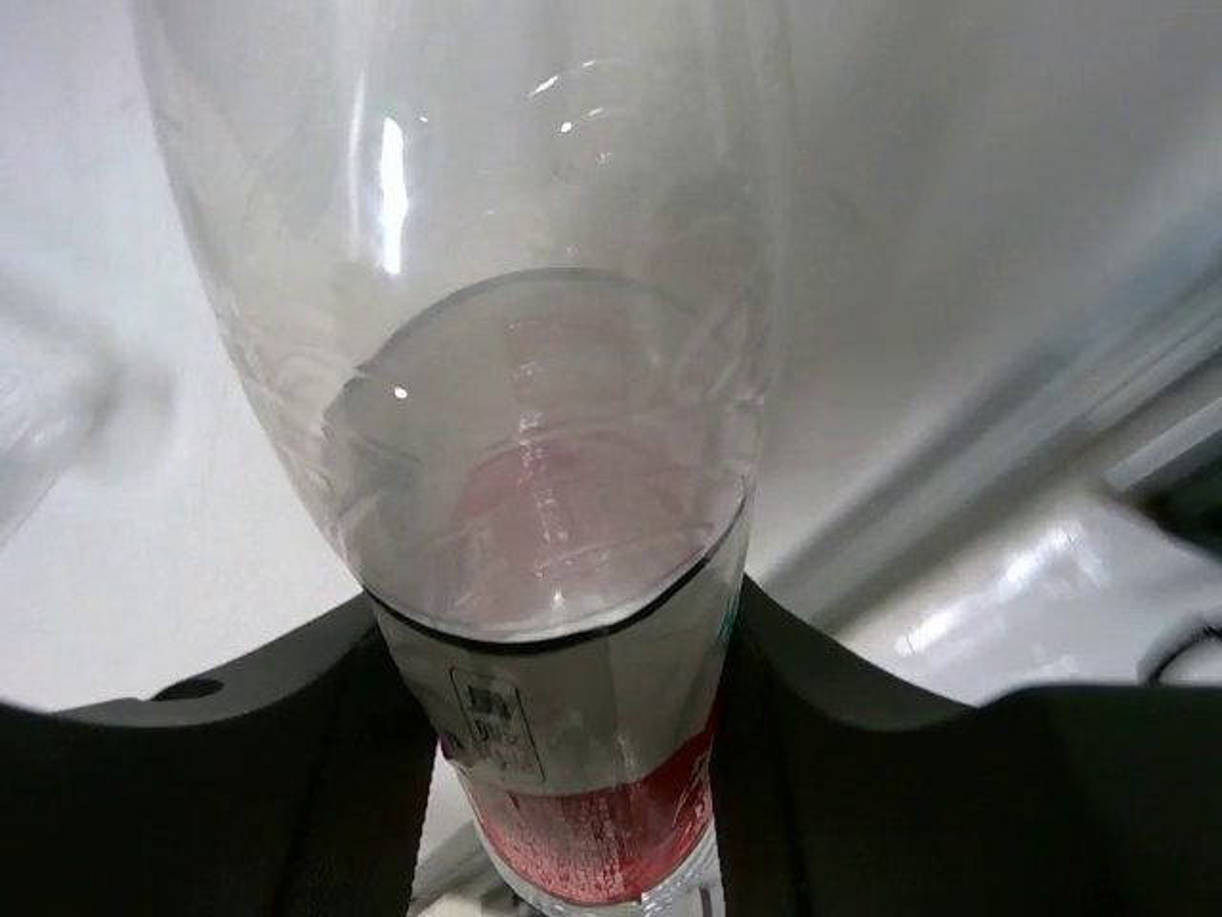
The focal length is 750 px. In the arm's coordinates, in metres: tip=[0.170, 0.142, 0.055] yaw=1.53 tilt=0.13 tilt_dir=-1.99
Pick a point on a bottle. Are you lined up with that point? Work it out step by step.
Bottle: at (485, 224)
Where the gripper would land: (579, 553)
Offset right in the image ~ -0.026 m
Offset up in the image ~ 0.041 m
Image right, in the arm's axes = (cos(yaw), sin(yaw)) = (cos(1.53), sin(1.53)) = (0.041, 0.999)
Image up, in the arm's axes = (-sin(yaw), cos(yaw)) = (-0.999, 0.041)
Move = offset right * image right + offset up * image up = -0.026 * (0.041, 0.999) + 0.041 * (-0.999, 0.041) = (-0.042, -0.024) m
Goal = tip + move = (0.170, 0.142) + (-0.042, -0.024) = (0.128, 0.118) m
Distance to move = sqrt((-0.042)**2 + (-0.024)**2) = 0.048 m
Lined up (within 0.02 m)? 0.048 >= 0.02, so no
